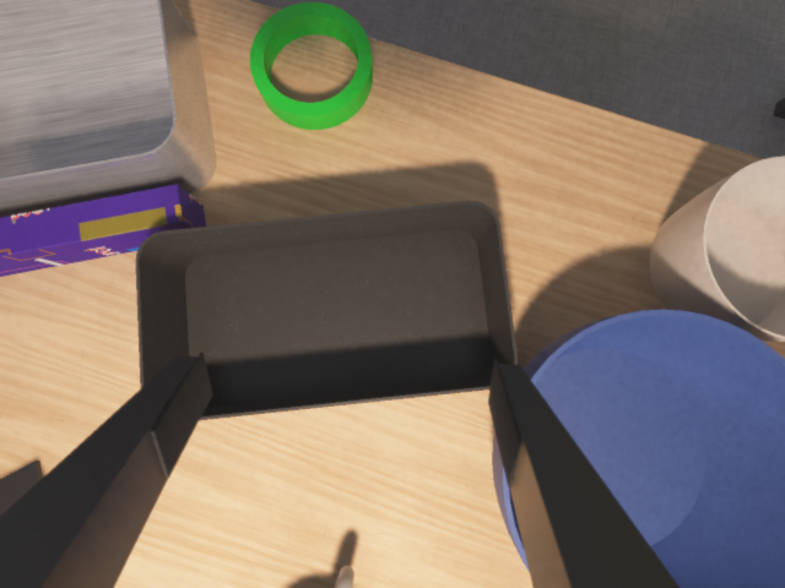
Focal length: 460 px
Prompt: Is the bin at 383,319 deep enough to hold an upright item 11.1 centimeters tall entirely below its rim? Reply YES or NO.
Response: NO

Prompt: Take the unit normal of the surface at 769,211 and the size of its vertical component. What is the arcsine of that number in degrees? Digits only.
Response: 8

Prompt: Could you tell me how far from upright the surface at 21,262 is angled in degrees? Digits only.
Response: 0

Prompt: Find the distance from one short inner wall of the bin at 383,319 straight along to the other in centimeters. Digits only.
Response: 23.7

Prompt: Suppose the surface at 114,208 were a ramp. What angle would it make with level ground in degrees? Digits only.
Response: 0

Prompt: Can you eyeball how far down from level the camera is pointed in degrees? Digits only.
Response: 83

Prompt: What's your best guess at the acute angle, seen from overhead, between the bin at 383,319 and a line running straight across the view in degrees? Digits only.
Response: 6

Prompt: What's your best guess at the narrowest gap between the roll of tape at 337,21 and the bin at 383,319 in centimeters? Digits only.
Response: 9.6

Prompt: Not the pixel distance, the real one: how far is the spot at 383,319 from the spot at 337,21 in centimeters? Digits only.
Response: 24.4

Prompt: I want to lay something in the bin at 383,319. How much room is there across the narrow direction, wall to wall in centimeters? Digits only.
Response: 12.1

